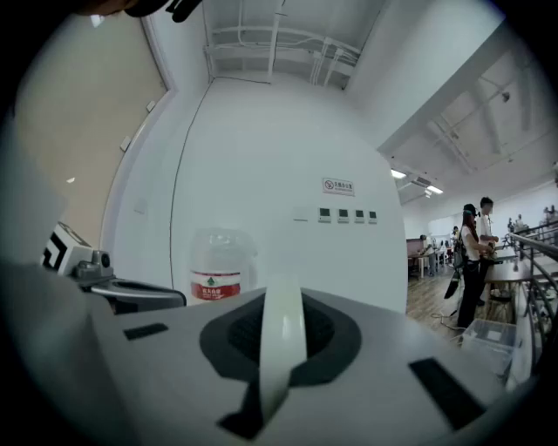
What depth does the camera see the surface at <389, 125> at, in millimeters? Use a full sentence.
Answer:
The camera is separated from the surface at <389, 125> by 838 millimeters.
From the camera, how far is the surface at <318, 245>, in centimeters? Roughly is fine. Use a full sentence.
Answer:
From the lens, the surface at <318, 245> is about 76 centimeters away.
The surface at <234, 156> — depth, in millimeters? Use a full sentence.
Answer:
Seen from the camera, the surface at <234, 156> lies at a depth of 807 millimeters.
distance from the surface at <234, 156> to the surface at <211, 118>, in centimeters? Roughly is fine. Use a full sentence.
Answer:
Measured in 3D, the distance from the surface at <234, 156> to the surface at <211, 118> is 51 centimeters.
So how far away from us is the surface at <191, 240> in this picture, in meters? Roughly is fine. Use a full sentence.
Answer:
Seen from the camera, the surface at <191, 240> lies at a depth of 0.66 meters.
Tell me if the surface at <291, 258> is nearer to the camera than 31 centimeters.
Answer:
no
